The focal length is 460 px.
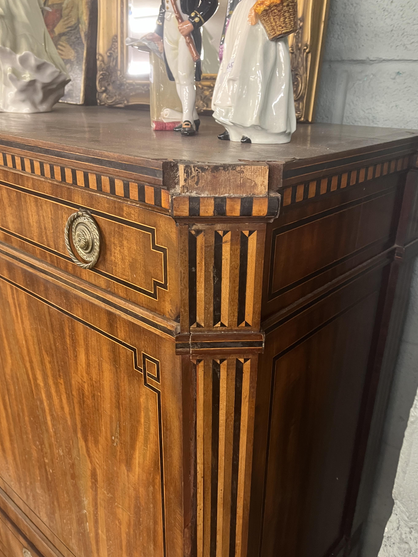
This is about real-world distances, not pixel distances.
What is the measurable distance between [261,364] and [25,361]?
0.46m

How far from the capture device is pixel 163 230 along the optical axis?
0.49 metres

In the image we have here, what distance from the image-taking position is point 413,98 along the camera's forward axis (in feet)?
2.85

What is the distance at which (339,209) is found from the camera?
24.1 inches

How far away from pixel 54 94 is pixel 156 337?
699 mm

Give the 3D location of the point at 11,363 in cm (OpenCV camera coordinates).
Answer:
(-36, 16, 85)

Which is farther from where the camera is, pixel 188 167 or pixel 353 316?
pixel 353 316

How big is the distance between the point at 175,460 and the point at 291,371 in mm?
193

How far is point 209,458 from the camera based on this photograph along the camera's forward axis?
570mm

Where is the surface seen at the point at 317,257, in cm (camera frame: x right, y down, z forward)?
(14, -3, 60)

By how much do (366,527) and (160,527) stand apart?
715 millimetres

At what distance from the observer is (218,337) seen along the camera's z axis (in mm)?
509

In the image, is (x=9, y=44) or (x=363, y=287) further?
(x=9, y=44)

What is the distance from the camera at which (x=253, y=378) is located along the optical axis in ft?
1.77

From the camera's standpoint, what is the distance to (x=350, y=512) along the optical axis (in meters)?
0.99

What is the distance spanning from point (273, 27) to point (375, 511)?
1078 millimetres

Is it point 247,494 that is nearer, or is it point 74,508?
point 247,494

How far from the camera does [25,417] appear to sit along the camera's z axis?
86cm

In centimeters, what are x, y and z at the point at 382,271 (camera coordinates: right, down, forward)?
(31, -1, 83)

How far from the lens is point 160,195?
469mm

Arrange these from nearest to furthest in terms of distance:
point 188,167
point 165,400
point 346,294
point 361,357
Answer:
point 188,167, point 165,400, point 346,294, point 361,357

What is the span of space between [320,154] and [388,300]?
1.40 ft

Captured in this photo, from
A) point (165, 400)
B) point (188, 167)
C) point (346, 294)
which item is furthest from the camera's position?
point (346, 294)
